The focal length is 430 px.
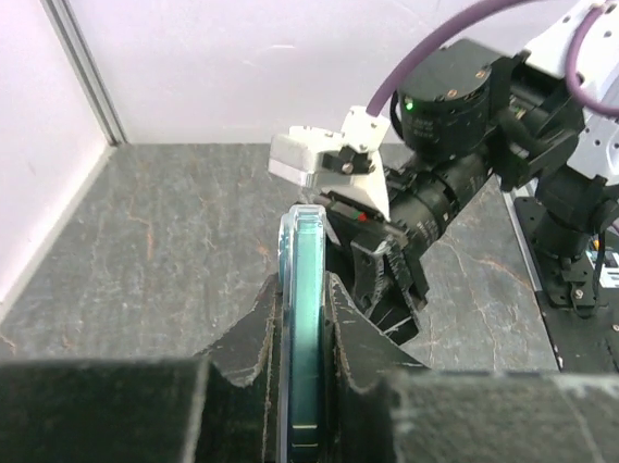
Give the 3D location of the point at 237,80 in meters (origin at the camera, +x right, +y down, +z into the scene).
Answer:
(-0.131, -0.275, 0.777)

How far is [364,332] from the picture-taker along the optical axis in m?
0.093

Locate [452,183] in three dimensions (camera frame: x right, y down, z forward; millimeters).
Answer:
(100, -34, 299)

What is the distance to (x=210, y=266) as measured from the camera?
0.611m

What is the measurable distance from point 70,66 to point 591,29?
0.782 metres

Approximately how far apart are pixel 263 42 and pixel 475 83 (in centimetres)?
55.7

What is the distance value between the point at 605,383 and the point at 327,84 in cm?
78.6

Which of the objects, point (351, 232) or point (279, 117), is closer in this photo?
point (351, 232)

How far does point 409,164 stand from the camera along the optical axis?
0.312 meters

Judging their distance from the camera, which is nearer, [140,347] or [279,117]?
[140,347]

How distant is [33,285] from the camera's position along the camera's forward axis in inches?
23.89

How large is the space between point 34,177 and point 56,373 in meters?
0.764

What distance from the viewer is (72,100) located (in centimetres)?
75.6

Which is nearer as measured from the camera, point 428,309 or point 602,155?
point 602,155

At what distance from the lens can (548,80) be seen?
30.4 cm

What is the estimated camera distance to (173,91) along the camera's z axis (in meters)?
0.802

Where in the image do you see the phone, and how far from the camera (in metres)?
[306,328], 0.110 metres

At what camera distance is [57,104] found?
2.356 ft
